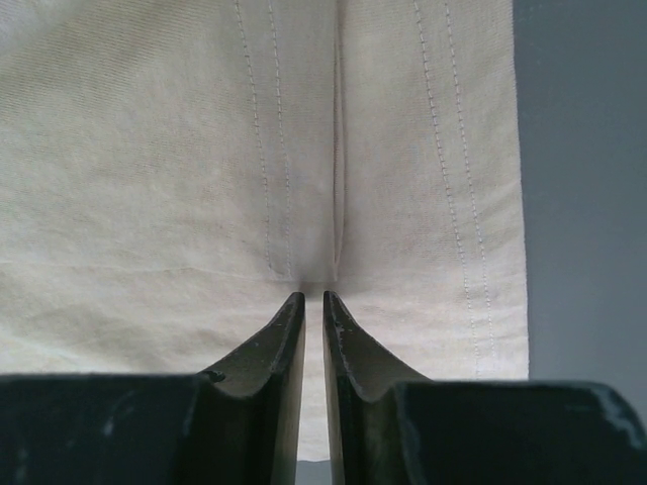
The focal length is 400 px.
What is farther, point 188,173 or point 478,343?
point 478,343

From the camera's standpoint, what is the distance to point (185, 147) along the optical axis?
114mm

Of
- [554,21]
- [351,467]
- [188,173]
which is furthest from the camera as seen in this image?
[188,173]

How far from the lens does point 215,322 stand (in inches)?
6.34

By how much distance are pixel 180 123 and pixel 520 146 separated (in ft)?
0.32

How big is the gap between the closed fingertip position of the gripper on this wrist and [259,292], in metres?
0.02

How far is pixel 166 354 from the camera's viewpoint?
0.574 feet

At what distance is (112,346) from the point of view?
6.75 inches

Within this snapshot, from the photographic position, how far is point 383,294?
5.90 inches

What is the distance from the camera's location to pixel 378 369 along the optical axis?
0.08 metres

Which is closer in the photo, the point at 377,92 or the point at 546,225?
the point at 377,92

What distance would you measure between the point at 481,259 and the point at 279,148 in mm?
79

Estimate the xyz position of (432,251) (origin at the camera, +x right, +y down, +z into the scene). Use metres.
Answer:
(0.037, 0.002, 0.136)

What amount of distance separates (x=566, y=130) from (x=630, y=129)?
0.057ft

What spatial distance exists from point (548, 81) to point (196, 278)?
4.99 inches

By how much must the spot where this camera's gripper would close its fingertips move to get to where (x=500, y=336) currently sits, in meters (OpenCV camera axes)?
(0.077, 0.018, 0.014)

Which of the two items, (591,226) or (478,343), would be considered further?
(478,343)

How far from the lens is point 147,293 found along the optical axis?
0.496 feet

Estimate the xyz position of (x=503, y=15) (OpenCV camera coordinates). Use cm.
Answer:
(4.3, -5.5, 9.4)

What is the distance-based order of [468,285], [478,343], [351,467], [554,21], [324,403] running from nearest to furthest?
[351,467] < [554,21] < [468,285] < [478,343] < [324,403]

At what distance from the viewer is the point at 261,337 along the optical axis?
0.10m

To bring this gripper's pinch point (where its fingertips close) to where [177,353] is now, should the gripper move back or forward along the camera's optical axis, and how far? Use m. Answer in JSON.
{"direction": "forward", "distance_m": 0.025}

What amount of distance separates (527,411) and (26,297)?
182 mm

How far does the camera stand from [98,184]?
0.400 feet

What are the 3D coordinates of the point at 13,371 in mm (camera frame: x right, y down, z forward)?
(-145, 59, 183)

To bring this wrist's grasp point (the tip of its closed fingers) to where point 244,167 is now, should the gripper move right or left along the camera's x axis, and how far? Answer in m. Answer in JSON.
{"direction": "left", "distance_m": 0.020}

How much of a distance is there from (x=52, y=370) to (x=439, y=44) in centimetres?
20.7
